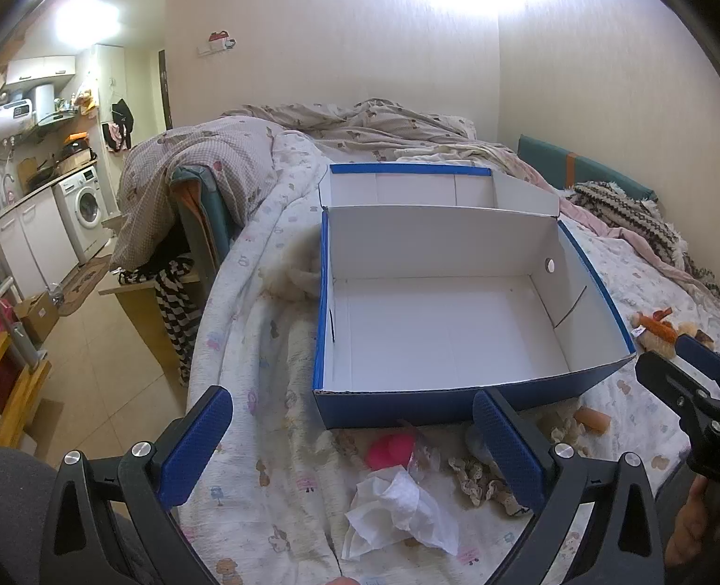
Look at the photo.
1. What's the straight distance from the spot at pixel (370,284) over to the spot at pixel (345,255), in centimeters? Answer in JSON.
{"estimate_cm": 5.9}
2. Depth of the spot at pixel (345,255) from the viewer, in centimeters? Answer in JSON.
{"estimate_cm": 39.4}
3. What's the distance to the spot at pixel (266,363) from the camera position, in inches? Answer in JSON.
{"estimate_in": 13.1}
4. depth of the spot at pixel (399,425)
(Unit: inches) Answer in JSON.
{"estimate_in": 10.7}
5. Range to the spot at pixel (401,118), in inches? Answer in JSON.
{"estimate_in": 51.3}
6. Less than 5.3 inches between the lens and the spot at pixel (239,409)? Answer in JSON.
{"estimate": false}
